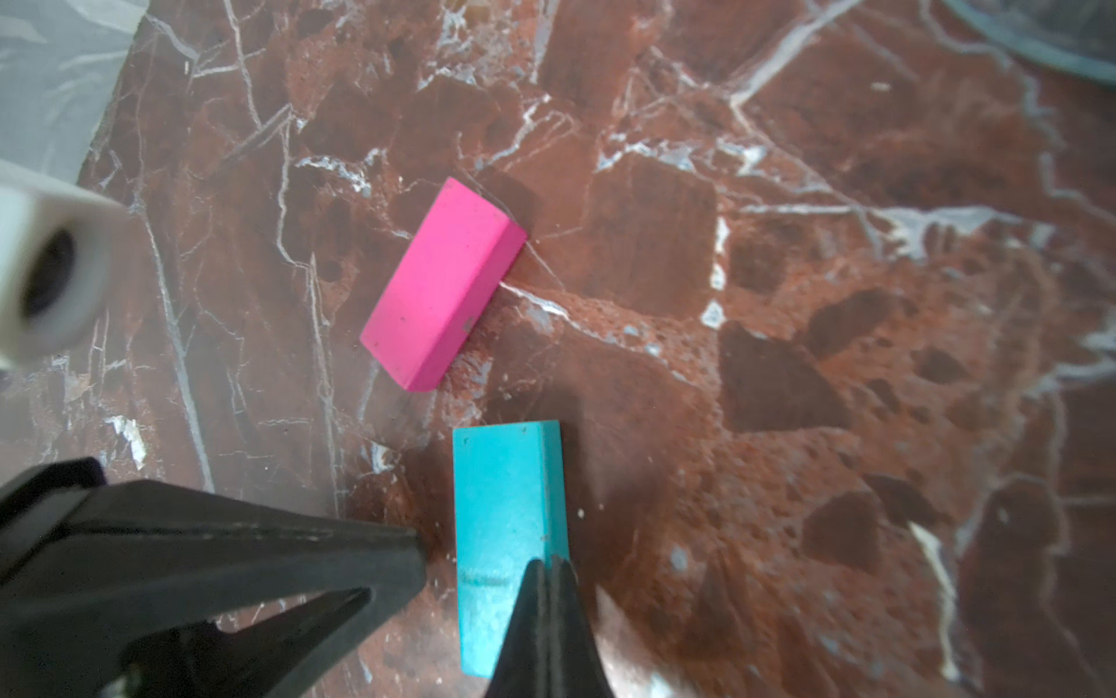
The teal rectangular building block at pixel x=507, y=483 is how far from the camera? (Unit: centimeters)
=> Approximately 10.5 cm.
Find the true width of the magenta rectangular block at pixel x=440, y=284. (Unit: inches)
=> Approximately 1.3 in.
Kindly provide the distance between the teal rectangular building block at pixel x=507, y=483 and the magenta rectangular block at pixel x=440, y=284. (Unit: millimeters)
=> Approximately 60 mm.
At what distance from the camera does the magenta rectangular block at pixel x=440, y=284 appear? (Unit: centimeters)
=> Approximately 12.3 cm.
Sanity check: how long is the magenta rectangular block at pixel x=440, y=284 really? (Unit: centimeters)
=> Approximately 6.0 cm.
